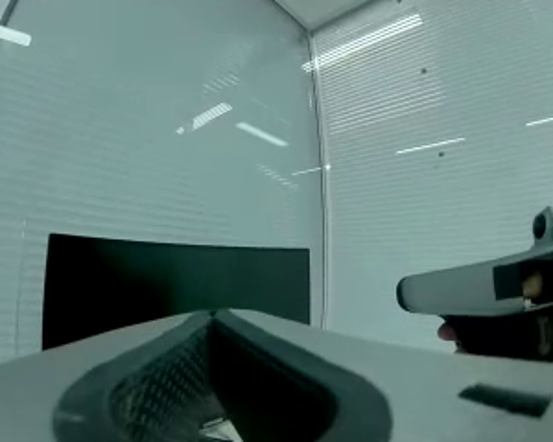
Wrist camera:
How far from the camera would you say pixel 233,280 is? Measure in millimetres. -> ~574 millimetres
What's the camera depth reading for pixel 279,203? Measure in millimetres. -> ~1024 millimetres
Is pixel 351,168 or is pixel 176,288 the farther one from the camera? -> pixel 351,168
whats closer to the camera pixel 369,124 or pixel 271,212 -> pixel 271,212
